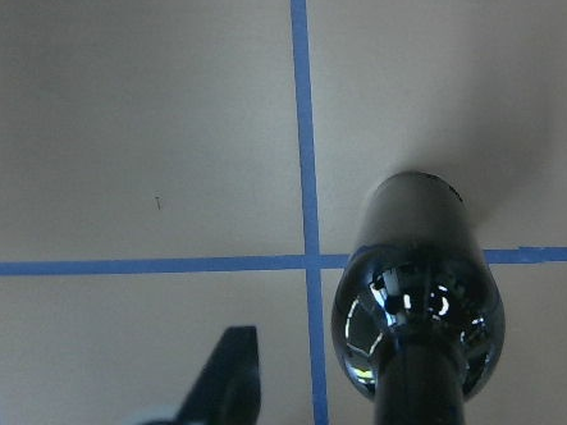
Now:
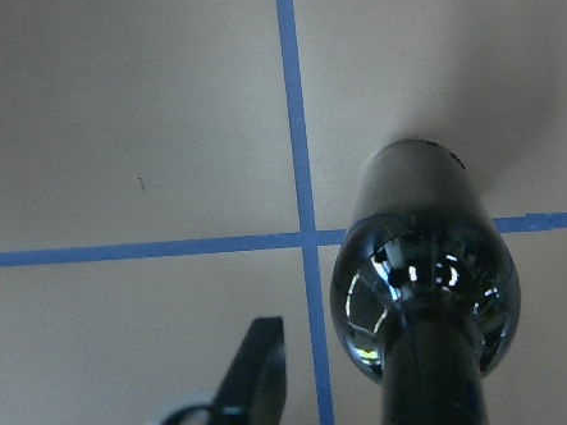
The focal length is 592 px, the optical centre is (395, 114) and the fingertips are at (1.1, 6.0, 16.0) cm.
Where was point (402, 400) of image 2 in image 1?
[391, 416]
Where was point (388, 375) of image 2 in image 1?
[380, 394]
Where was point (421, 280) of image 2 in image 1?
[414, 308]
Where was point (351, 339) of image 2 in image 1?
[348, 359]
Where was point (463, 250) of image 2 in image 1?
[454, 281]
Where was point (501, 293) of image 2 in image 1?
[486, 323]
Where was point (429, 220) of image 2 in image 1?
[424, 252]
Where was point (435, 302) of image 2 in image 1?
[426, 329]
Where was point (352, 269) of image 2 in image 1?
[352, 294]
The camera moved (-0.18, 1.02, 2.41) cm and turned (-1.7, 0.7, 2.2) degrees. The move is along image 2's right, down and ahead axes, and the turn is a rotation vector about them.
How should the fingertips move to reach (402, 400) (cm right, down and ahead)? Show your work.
In image 1: (391, 416)
Lens distortion: small
With the camera's turn undone = (391, 416) rotated by (1.7, -0.7, -2.2) degrees = (395, 394)
Parallax in x = 395 - 402 = -7 px, too small to triangulate
Depth ≈ 15.4 cm
Right of the camera = (x - centre x) · depth / focal length = (402 - 395) · 15.4 / 592 = 0.2 cm
Down from the camera = (y - centre y) · depth / focal length = (400 - 114) · 15.4 / 592 = 7.4 cm
From the fingertips = (right, down, depth) - fingertips = (0.2, 7.4, 15.4) - (1.1, 6.0, 16.0) = (-0.9, 1.4, -0.6) cm
Between the fingers? maybe
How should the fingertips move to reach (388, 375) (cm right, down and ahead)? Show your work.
In image 1: (380, 394)
Lens distortion: small
With the camera's turn undone = (380, 394) rotated by (1.7, -0.7, -2.2) degrees = (383, 373)
Parallax in x = 383 - 388 = -5 px, too small to triangulate
Depth ≈ 17.2 cm
Right of the camera = (x - centre x) · depth / focal length = (388 - 395) · 17.2 / 592 = -0.2 cm
Down from the camera = (y - centre y) · depth / focal length = (375 - 114) · 17.2 / 592 = 7.6 cm
From the fingertips = (right, down, depth) - fingertips = (-0.2, 7.6, 17.2) - (1.1, 6.0, 16.0) = (-1.3, 1.6, 1.2) cm
Between the fingers? maybe
